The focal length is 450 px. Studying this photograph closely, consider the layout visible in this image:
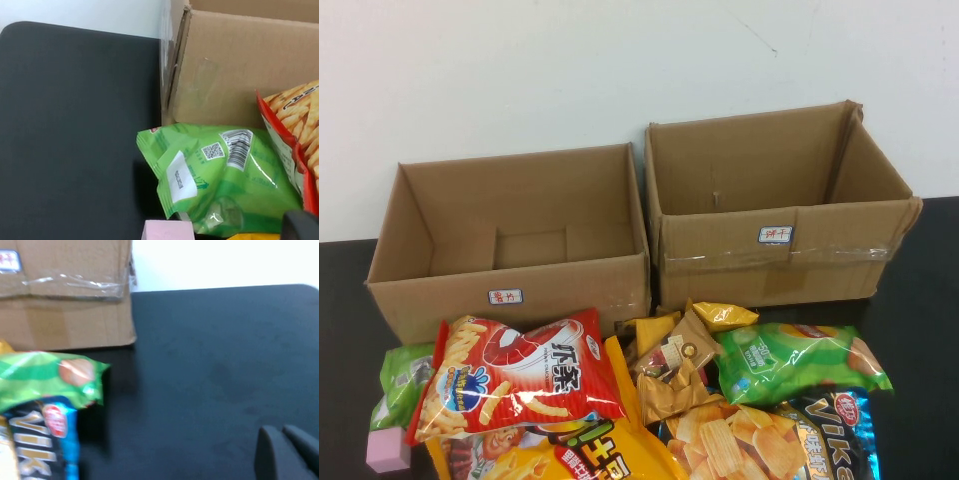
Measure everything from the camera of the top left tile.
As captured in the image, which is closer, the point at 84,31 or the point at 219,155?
the point at 219,155

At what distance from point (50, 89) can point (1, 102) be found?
0.052 meters

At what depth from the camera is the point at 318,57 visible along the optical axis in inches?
14.29

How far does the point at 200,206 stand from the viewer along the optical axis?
0.310 meters

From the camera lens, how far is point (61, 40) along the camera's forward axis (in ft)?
1.773

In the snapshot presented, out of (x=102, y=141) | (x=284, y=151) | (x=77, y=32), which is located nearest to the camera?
(x=284, y=151)

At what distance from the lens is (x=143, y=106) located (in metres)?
0.465

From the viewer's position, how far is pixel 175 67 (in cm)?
36.4

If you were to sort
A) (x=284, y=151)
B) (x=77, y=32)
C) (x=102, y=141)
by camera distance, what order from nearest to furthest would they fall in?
(x=284, y=151), (x=102, y=141), (x=77, y=32)

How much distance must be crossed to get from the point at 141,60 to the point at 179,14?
18.0 cm

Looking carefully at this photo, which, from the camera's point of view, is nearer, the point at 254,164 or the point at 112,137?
the point at 254,164

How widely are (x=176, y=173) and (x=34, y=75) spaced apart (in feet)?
0.745

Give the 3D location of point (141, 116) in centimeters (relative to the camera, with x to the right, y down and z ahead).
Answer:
(-1.9, -0.4, 45.2)

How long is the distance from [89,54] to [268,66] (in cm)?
23.7

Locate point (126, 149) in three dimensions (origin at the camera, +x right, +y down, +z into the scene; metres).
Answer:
(-0.030, 0.027, 0.407)

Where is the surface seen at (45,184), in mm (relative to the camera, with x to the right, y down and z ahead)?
(-92, 52, 359)

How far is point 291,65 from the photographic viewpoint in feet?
1.197

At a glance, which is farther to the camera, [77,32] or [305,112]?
[77,32]

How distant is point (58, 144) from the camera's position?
39.8cm

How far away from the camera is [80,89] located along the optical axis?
0.470 metres

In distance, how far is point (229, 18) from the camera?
338 mm

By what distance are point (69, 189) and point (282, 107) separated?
178 millimetres

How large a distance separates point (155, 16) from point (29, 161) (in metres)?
0.290
